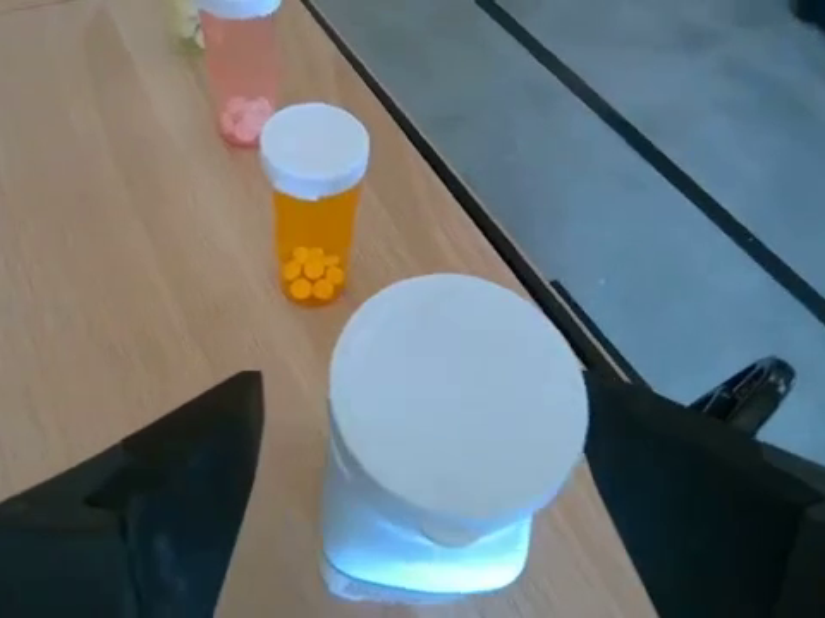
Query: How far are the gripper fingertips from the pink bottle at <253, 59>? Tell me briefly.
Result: Looks like 13.5 cm.
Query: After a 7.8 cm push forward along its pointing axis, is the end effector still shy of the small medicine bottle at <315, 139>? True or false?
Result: False.
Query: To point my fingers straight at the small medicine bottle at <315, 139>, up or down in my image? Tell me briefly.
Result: Up, in the image.
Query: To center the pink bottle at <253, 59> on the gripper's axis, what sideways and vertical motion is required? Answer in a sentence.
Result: The gripper should go 5.1 cm left and 6.8 cm up.
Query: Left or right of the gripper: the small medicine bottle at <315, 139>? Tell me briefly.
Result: left
